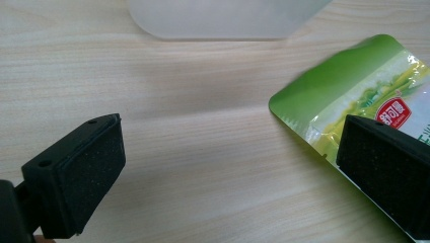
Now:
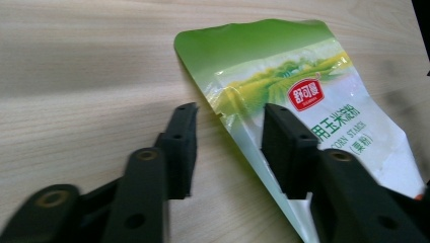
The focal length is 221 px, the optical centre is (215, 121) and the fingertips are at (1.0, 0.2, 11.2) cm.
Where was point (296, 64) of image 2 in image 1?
[374, 89]
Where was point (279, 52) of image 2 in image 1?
[355, 83]
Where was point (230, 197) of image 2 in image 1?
[318, 195]
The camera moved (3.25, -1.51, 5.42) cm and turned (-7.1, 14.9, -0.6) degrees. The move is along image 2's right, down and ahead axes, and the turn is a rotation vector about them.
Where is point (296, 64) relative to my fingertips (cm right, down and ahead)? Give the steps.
In image 1: (374, 89)
Lens distortion: small
Without the rotation = (374, 89) rotated by (7.1, -14.9, 0.6) degrees = (302, 68)
Parallax in x = 302 - 296 = 6 px, too small to triangulate
Depth by eye ≈ 16.7 cm
Right of the camera = (x - centre x) · depth / focal length = (296 - 215) · 16.7 / 221 = 6.1 cm
Down from the camera = (y - centre y) · depth / focal length = (64 - 121) · 16.7 / 221 = -4.3 cm
Offset = (right, down, depth) - fingertips = (6.1, -4.3, 16.7) - (1.0, 0.2, 11.2) = (5.1, -4.5, 5.5) cm
Is that point where the fingertips would close? no
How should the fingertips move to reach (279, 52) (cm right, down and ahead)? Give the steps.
In image 1: (355, 83)
Lens distortion: too large to triangulate
Depth by eye ≈ 16.3 cm
Right of the camera = (x - centre x) · depth / focal length = (279 - 215) · 16.3 / 221 = 4.7 cm
Down from the camera = (y - centre y) · depth / focal length = (52 - 121) · 16.3 / 221 = -5.1 cm
Offset = (right, down, depth) - fingertips = (4.7, -5.1, 16.3) - (1.0, 0.2, 11.2) = (3.7, -5.3, 5.1) cm
Is that point where the fingertips would close? no
